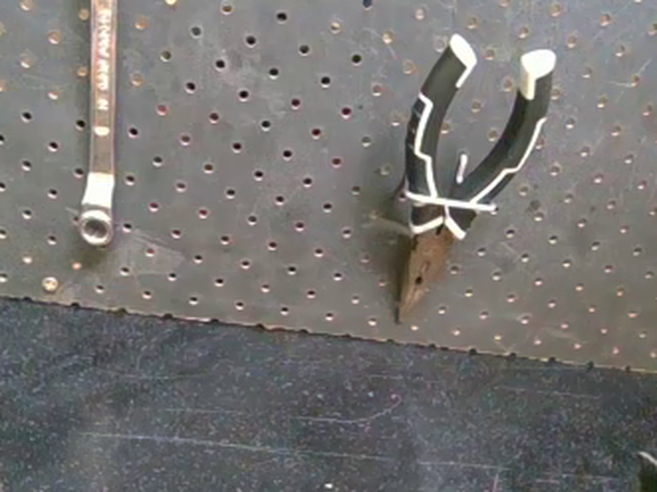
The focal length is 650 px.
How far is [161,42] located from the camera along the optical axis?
30.3cm

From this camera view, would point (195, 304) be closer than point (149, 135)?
No

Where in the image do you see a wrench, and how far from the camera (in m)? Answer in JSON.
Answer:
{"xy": [98, 70], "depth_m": 0.301}

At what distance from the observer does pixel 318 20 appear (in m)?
0.307

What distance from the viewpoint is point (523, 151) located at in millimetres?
293

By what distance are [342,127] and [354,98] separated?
0.63 inches

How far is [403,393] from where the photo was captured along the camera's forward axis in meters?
0.347

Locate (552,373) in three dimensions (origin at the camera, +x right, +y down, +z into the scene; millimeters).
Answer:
(134, 77, 390)

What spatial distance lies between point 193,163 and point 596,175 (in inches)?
8.46

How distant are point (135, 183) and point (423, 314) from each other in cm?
17.9

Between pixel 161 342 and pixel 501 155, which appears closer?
pixel 501 155

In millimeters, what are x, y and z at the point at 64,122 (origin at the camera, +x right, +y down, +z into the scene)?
(-130, -61, 313)

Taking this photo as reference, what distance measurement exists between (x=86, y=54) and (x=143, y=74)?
28mm

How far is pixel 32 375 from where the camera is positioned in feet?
0.990

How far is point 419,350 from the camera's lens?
15.14 inches

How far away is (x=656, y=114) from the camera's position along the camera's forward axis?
34.3 centimetres

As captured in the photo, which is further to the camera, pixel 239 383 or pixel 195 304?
pixel 195 304

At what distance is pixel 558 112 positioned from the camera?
0.337 metres
